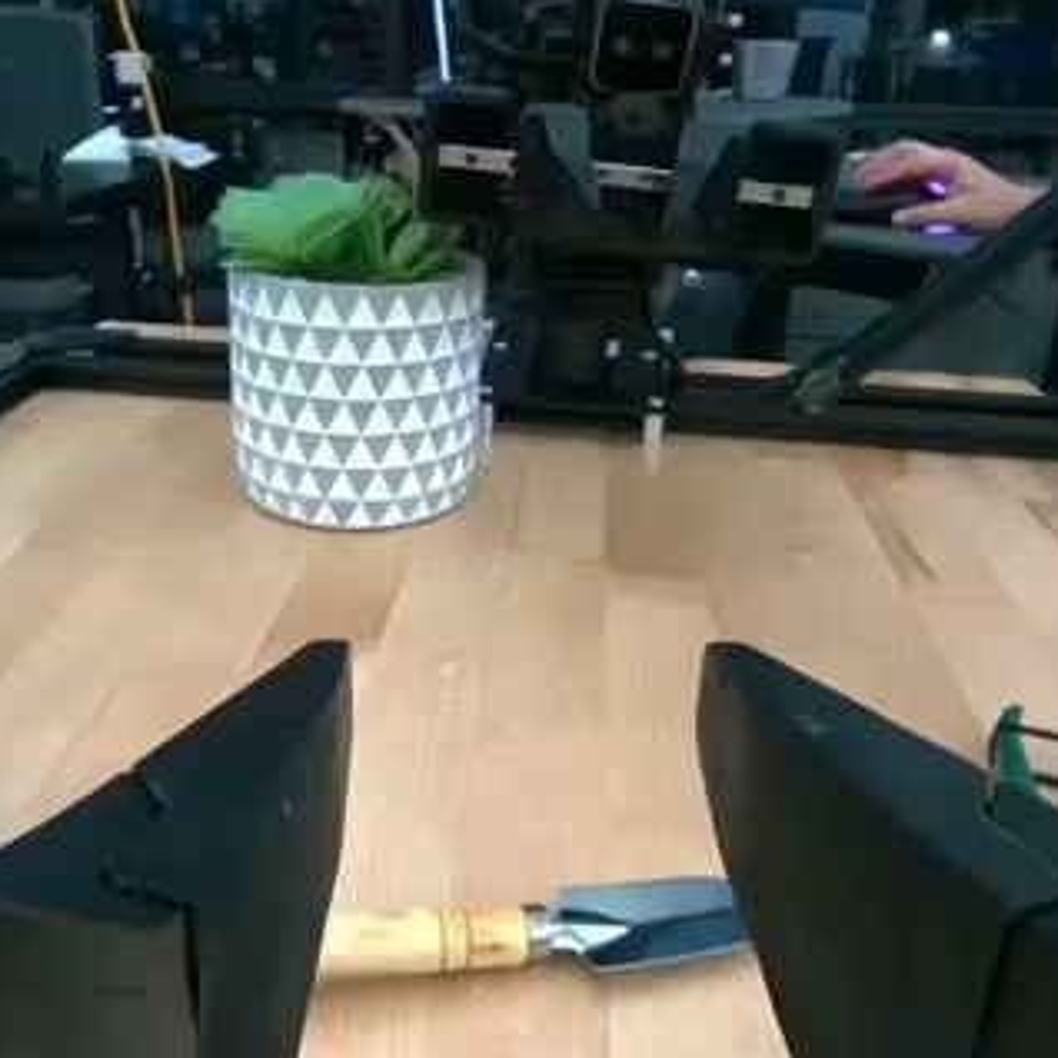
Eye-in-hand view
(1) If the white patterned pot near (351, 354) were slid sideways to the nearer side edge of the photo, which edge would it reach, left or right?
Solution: Left.
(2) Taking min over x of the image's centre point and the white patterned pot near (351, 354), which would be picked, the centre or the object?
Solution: The object.
